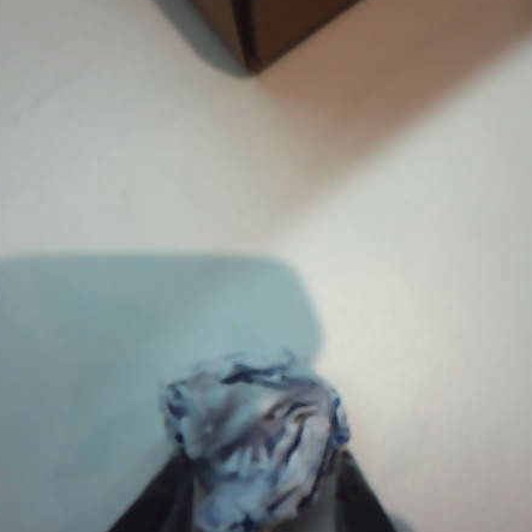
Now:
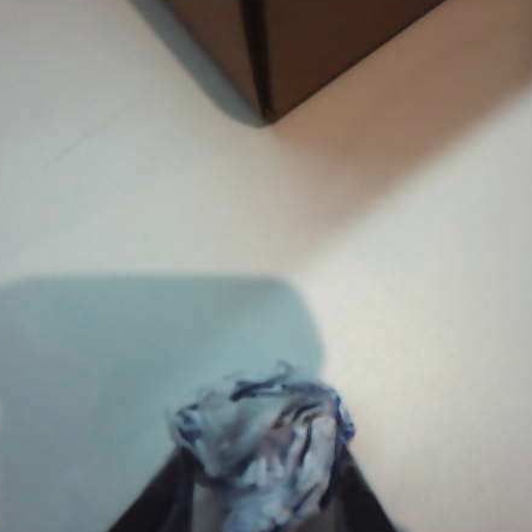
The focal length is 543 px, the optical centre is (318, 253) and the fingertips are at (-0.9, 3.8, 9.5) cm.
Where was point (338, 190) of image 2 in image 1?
[326, 149]
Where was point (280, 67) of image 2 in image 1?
[263, 6]
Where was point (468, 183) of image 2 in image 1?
[461, 145]
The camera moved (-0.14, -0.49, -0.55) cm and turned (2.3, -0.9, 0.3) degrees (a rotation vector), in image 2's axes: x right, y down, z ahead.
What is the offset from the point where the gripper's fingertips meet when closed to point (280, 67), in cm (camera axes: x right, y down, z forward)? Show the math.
In image 1: (263, 6)
Lens distortion: small
Without the rotation = (263, 6) rotated by (-2.3, 0.9, -0.3) degrees = (271, 32)
Disparity in y = 32 - 67 = -35 px
Pixels from centre = 32 - 253 = -221 px
Depth = (focal length * move down - pixels from centre * move ahead) / disparity = (543 * (-0.49) - (-221) * (-0.55)) / (-35) = (-266.07 - 121.55) / (-35) = -387.62 / (-35) = 11.1 cm
Right of the camera = (x - centre x) * depth / focal length = (280 - 318) * 11.1 / 543 = -0.8 cm
Down from the camera = (y - centre y) * depth / focal length = (67 - 253) * 11.1 / 543 = -3.8 cm
From the fingertips = (right, down, depth) - fingertips = (-0.8, -3.8, 11.1) - (-0.9, 3.8, 9.5) = (0.1, -7.6, 1.6) cm
Is that point where the fingertips would close? no
